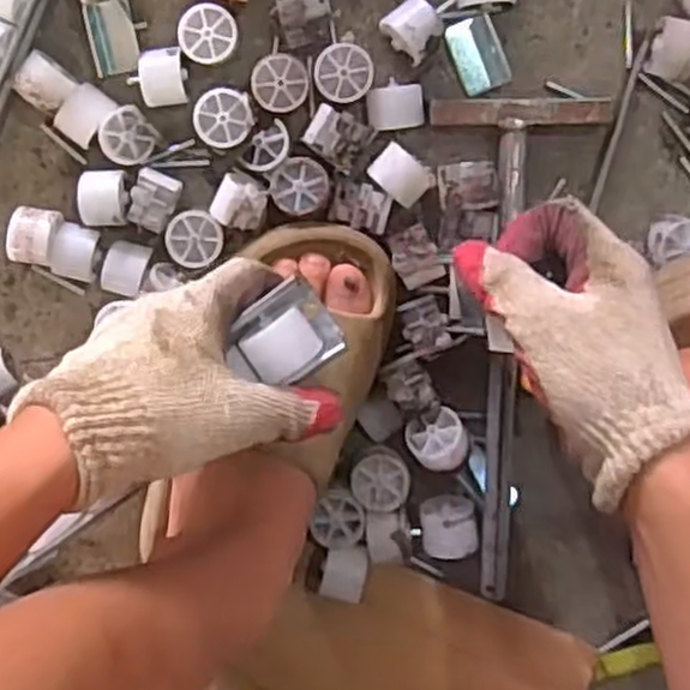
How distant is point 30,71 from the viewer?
0.477m

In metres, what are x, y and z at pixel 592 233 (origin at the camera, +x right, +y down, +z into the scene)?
(0.117, -0.055, 0.415)

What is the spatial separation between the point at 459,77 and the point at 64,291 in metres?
0.286

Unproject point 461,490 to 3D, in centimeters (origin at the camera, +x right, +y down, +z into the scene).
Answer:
(7.1, 8.6, 56.8)

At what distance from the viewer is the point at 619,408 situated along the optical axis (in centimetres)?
37.3

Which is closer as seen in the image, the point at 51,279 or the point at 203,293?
the point at 203,293

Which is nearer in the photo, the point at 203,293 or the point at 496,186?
the point at 203,293

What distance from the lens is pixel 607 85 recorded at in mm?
513

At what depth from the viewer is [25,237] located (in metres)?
0.504

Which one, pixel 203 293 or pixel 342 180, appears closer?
pixel 203 293

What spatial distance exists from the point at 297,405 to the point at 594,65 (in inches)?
11.05

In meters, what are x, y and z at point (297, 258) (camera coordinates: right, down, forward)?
(-0.029, -0.053, 0.512)

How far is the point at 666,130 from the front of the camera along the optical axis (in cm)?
52.3

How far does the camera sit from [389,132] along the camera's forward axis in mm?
511

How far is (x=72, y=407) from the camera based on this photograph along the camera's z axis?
0.342 meters

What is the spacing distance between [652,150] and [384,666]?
1.200 feet

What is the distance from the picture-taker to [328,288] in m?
0.507

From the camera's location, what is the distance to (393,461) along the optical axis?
0.555 m

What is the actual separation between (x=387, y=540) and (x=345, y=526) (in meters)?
0.027

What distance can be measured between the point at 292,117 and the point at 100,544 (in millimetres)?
307

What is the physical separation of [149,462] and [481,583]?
0.274 meters
